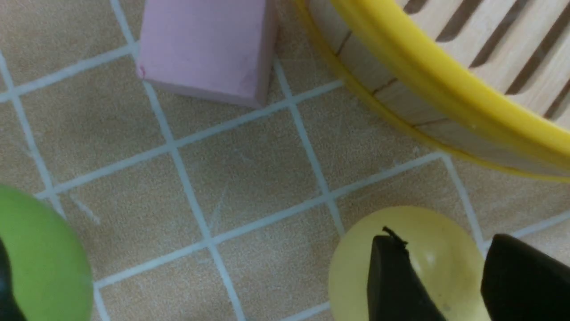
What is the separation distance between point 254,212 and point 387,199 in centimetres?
5.1

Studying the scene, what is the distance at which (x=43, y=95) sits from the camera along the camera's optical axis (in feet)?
0.502

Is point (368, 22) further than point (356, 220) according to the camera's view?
No

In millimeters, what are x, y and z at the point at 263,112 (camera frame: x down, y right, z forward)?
(-20, -9, 154)

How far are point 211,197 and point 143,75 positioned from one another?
54 millimetres

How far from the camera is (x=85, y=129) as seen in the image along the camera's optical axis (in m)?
0.153

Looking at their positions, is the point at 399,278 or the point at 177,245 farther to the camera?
the point at 177,245

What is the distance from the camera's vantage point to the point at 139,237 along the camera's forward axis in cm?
15.3

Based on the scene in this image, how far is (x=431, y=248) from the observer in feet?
0.401

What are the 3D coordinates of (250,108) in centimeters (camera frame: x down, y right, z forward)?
(-2.2, -1.4, 15.3)

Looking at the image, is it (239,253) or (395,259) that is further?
(239,253)

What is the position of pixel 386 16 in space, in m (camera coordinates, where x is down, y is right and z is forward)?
(-0.033, 0.022, 0.091)

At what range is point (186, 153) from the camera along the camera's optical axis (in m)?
0.153

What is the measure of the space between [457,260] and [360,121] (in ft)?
0.197

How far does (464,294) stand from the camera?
11.8 centimetres

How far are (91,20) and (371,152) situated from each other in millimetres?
117

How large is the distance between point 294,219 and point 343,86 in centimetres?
5.4

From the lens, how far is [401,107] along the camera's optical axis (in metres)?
0.129

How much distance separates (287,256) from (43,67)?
0.117 metres

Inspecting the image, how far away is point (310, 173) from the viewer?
154 mm

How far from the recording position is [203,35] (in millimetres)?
118
